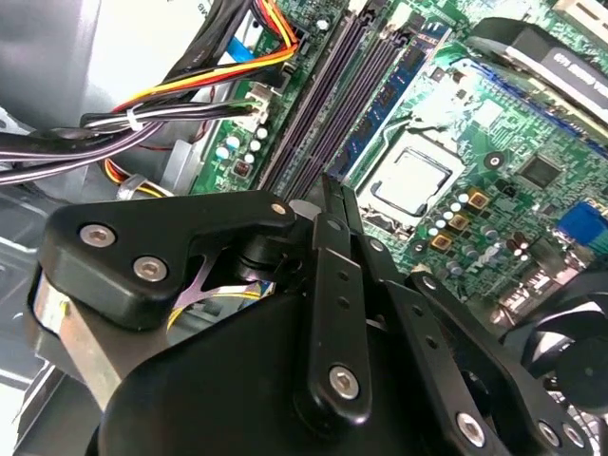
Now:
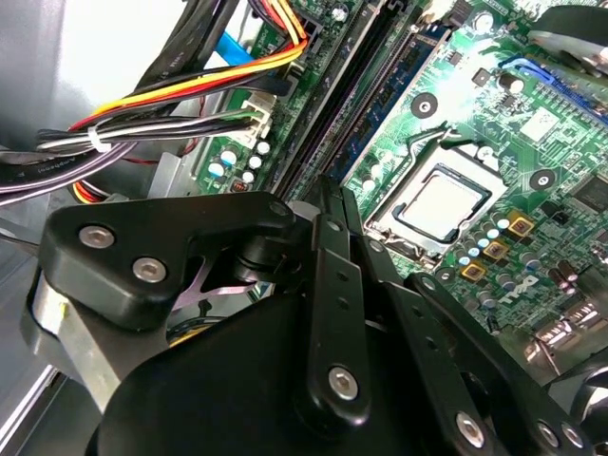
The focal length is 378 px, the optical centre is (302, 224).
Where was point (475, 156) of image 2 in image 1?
[437, 140]
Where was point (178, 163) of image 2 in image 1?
[188, 150]
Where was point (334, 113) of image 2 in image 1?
[320, 105]
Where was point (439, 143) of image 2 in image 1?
[407, 129]
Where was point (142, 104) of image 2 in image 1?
[169, 91]
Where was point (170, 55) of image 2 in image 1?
[193, 53]
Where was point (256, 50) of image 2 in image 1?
[256, 53]
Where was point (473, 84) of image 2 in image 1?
[432, 80]
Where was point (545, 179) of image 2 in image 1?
[496, 159]
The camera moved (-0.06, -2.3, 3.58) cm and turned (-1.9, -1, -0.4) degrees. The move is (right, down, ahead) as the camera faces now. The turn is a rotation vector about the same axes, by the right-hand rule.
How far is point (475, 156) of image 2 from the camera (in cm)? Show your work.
Match in image 1: (437, 140)
Lens distortion: small
Without the rotation = (437, 140) rotated by (1.9, 1, 0.4) degrees = (446, 127)
Disparity in x = 446 - 475 = -29 px
Pixels from centre = 446 - 302 = 144 px
Depth = (focal length · move right - pixels from centre · move ahead) / disparity = (378 · (-0.06) - 144 · 3.58) / (-29) = (-22.68 - 515.52) / (-29) = -538.2 / (-29) = 18.6 cm
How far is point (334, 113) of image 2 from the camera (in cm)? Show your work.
Match in image 1: (320, 105)
Lens distortion: small
Without the rotation = (320, 105) rotated by (1.9, 1, 0.4) degrees = (328, 91)
Disparity in y = 91 - 113 = -22 px
Pixels from centre = 91 - 224 = -133 px
Depth = (focal length · move down - pixels from centre · move ahead) / disparity = (378 · (-2.3) - (-133) · 3.58) / (-22) = (-869.4 - (-476.14)) / (-22) = -393.26 / (-22) = 17.9 cm
